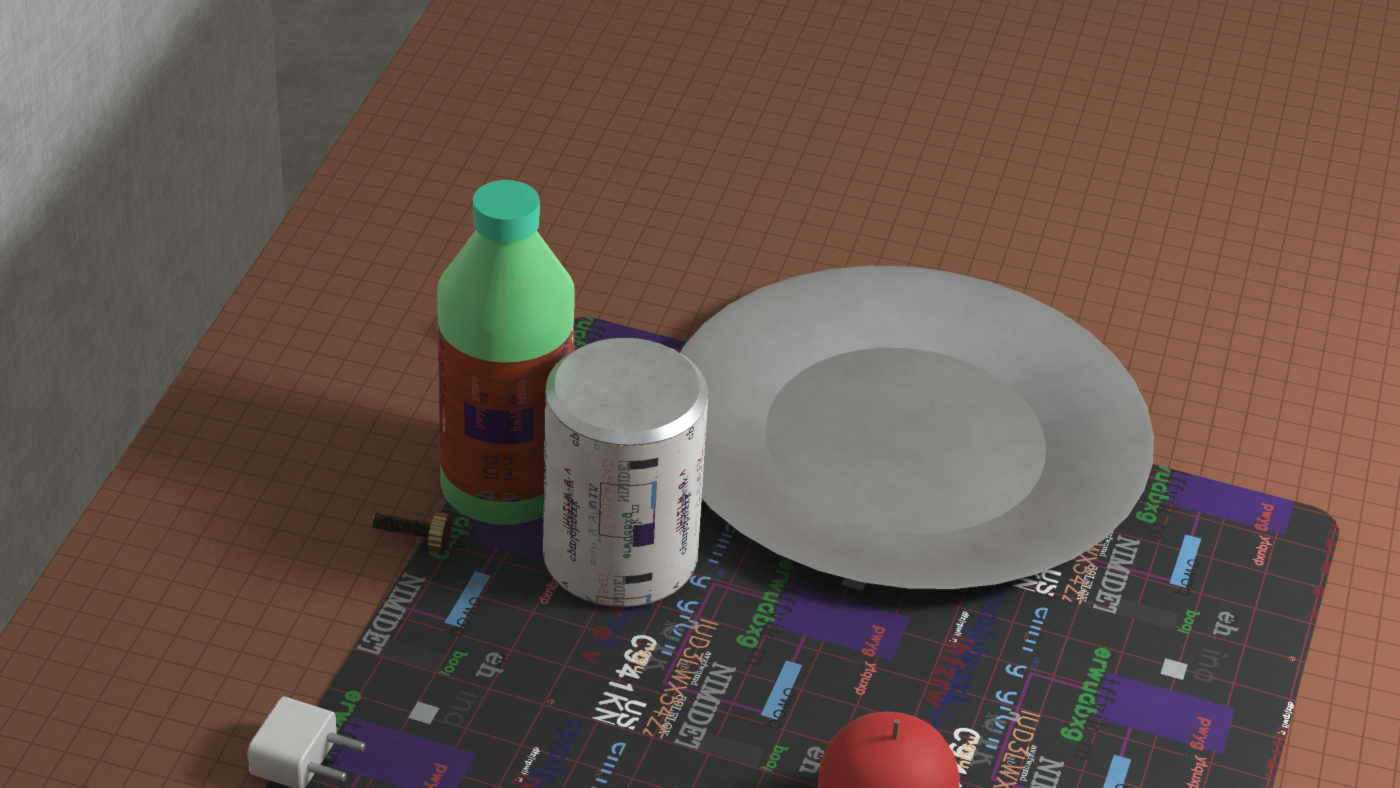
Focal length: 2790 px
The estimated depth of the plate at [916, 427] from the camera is 142 cm.
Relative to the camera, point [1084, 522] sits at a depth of 136 cm.
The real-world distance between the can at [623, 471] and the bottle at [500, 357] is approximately 8 cm.
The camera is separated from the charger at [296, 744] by 121 cm.
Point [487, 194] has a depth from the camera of 127 cm.
